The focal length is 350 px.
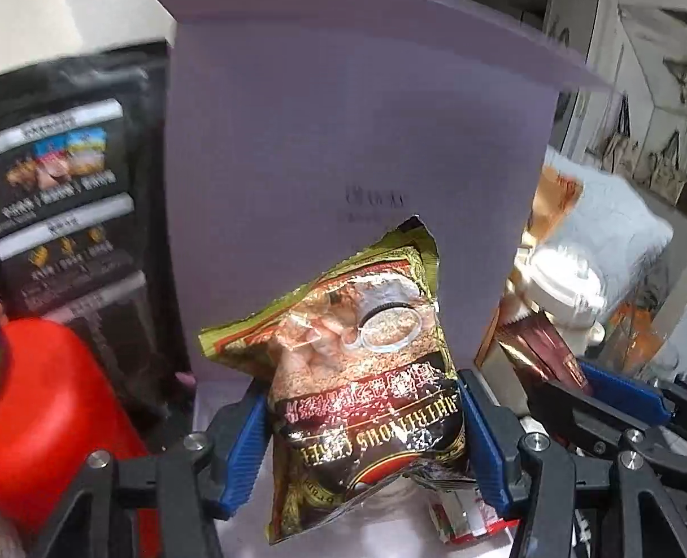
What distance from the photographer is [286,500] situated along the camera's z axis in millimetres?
85

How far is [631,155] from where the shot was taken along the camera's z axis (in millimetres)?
1440

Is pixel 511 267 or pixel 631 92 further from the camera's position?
pixel 631 92

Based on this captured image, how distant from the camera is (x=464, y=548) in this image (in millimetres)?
186

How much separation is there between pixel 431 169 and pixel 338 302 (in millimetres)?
116

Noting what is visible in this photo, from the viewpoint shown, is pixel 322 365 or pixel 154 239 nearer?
pixel 322 365

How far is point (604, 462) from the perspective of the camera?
59mm

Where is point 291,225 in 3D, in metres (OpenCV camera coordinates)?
(-0.028, -0.028, 0.181)

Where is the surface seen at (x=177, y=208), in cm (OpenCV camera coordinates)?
(-8.6, -3.6, 16.3)

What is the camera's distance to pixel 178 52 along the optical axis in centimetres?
12.2

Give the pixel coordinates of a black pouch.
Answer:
(65, 217)

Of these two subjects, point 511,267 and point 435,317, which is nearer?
point 435,317

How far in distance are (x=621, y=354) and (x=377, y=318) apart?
0.313 metres

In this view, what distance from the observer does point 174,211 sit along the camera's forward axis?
0.164 metres

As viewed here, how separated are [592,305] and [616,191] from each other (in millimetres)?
485

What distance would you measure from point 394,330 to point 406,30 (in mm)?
137

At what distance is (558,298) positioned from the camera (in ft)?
0.738

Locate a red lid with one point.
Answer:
(35,426)

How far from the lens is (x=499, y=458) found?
65 millimetres
